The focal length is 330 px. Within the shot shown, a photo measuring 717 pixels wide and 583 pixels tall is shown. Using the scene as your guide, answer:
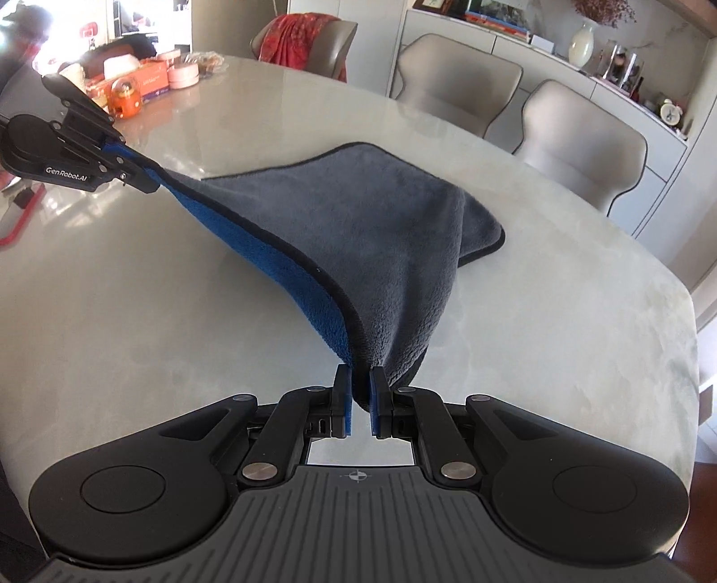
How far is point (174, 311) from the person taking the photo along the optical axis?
0.887ft

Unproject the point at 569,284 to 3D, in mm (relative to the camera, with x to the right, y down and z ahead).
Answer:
(261, -15, 364)

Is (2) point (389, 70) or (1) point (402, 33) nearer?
(1) point (402, 33)

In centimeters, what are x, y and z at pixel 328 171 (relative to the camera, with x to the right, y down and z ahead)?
(-4.4, -16.4, 41.8)

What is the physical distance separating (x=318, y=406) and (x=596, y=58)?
156.5cm

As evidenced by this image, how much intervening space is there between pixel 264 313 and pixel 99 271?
204mm

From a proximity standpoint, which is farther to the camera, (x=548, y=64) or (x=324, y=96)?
(x=548, y=64)

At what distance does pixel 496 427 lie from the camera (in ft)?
0.231

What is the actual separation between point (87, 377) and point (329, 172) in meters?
0.366

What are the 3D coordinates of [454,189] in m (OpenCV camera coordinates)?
(0.123, -0.143, 0.420)

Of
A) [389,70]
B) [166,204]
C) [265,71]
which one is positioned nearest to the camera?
[166,204]

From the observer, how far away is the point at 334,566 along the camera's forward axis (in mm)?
36

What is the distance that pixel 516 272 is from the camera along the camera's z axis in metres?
0.361

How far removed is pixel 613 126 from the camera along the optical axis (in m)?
0.743

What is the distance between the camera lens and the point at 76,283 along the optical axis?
0.268m

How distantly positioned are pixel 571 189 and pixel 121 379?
1220mm

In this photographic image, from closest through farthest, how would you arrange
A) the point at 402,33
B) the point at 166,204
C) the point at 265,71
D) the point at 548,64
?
the point at 166,204 < the point at 265,71 < the point at 548,64 < the point at 402,33

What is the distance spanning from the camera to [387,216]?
0.374 metres

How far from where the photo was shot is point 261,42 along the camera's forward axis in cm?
101.9

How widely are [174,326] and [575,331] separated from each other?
1.333ft

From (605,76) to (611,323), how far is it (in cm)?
122.6

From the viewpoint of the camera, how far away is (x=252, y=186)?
37.9cm

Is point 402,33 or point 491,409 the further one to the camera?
point 402,33
